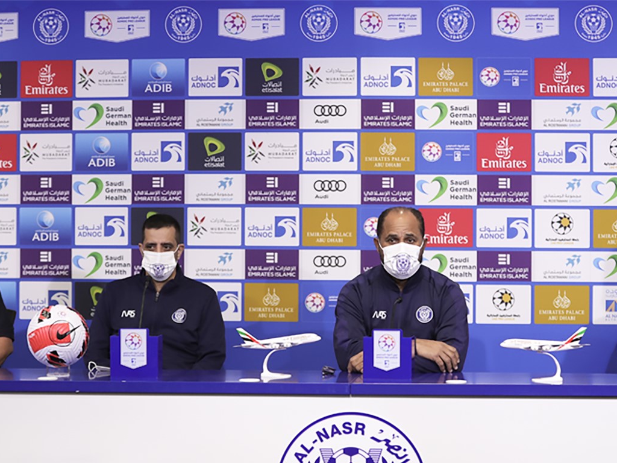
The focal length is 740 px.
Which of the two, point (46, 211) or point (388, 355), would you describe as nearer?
point (388, 355)

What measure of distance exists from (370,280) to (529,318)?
1.21m

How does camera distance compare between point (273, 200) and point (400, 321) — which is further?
point (273, 200)

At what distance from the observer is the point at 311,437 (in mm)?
2318

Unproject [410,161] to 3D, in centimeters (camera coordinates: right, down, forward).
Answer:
(54, -37, 394)

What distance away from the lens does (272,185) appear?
399 centimetres

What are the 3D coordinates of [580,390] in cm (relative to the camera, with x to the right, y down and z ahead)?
(84, 49, 230)

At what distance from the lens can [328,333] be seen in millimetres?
4000

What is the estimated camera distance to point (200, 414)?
2.36 metres

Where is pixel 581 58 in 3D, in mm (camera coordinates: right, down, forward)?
(1452, -923, 3943)

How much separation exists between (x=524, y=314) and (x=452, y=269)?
448 millimetres

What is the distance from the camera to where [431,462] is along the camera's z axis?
231 centimetres

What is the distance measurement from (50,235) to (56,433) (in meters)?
1.92

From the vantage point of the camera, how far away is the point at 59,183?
4.09 meters

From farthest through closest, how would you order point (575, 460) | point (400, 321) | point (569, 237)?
point (569, 237)
point (400, 321)
point (575, 460)

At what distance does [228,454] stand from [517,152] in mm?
2372

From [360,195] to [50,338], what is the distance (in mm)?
1903

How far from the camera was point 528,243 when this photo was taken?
12.9 ft

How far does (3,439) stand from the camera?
239 cm

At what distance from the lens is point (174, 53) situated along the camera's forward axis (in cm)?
406

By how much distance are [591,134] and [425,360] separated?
5.96 ft

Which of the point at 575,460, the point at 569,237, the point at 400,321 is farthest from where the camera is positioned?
the point at 569,237

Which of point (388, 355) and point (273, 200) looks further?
point (273, 200)
